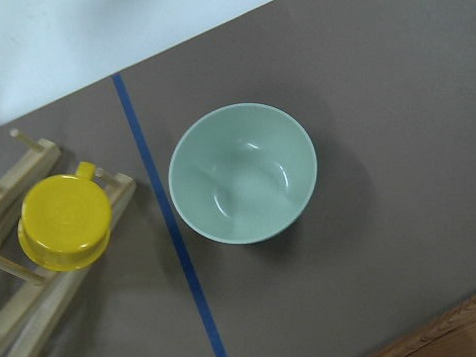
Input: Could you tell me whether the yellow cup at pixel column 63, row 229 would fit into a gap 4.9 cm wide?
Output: no
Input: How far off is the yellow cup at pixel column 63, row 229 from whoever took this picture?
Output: Somewhere near 35 cm.
